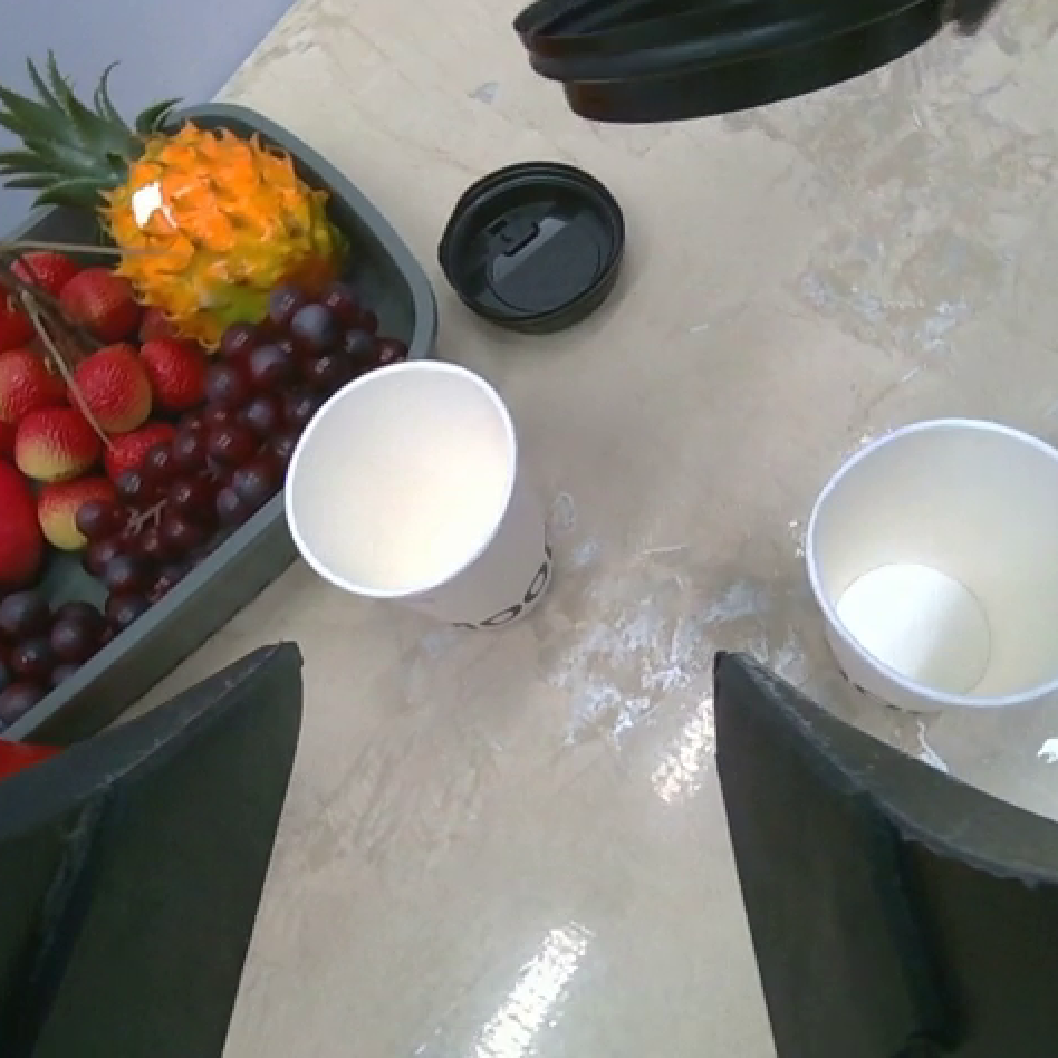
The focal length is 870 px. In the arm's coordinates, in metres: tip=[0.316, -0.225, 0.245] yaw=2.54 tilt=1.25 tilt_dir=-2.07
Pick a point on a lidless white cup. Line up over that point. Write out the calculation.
Lidless white cup: at (967, 556)
Spot straight below the gripper: (676, 798)
Gap right in the picture ≈ 0.123 m
Gap up in the picture ≈ 0.088 m
Picture right, in the arm's axes = (cos(yaw), sin(yaw)) = (cos(2.54), sin(2.54)) = (-0.824, 0.566)
Picture up, in the arm's axes = (-sin(yaw), cos(yaw)) = (-0.566, -0.824)
Move = gap right · picture right + gap up · picture up = 0.123 · (-0.824, 0.566) + 0.088 · (-0.566, -0.824) = (-0.151, -0.003) m
Goal = tip + move = (0.316, -0.225) + (-0.151, -0.003) = (0.165, -0.228) m
Length of the move = √((-0.151)² + (-0.003)²) = 0.151 m
Lined up already (within 0.02 m)? 0.151 ≥ 0.02, so no
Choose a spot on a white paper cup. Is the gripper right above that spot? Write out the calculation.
White paper cup: at (411, 510)
Spot straight below the gripper: (676, 798)
Gap right in the picture ≈ -0.103 m
Gap up in the picture ≈ 0.121 m
Picture right, in the arm's axes = (cos(yaw), sin(yaw)) = (cos(2.54), sin(2.54)) = (-0.824, 0.566)
Picture up, in the arm's axes = (-sin(yaw), cos(yaw)) = (-0.566, -0.824)
Move = gap right · picture right + gap up · picture up = -0.103 · (-0.824, 0.566) + 0.121 · (-0.566, -0.824) = (0.016, -0.158) m
Goal = tip + move = (0.316, -0.225) + (0.016, -0.158) = (0.332, -0.383) m
Length of the move = √(0.016² + (-0.158)²) = 0.159 m
Lined up (within 0.02 m)? 0.159 ≥ 0.02, so no
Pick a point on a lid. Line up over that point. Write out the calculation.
Lid: at (530, 248)
Spot straight below the gripper: (676, 798)
Gap right in the picture ≈ -0.057 m
Gap up in the picture ≈ 0.268 m
Picture right, in the arm's axes = (cos(yaw), sin(yaw)) = (cos(2.54), sin(2.54)) = (-0.824, 0.566)
Picture up, in the arm's axes = (-sin(yaw), cos(yaw)) = (-0.566, -0.824)
Move = gap right · picture right + gap up · picture up = -0.057 · (-0.824, 0.566) + 0.268 · (-0.566, -0.824) = (-0.105, -0.253) m
Goal = tip + move = (0.316, -0.225) + (-0.105, -0.253) = (0.211, -0.478) m
Length of the move = √((-0.105)² + (-0.253)²) = 0.274 m
Lined up already (within 0.02 m)? 0.274 ≥ 0.02, so no
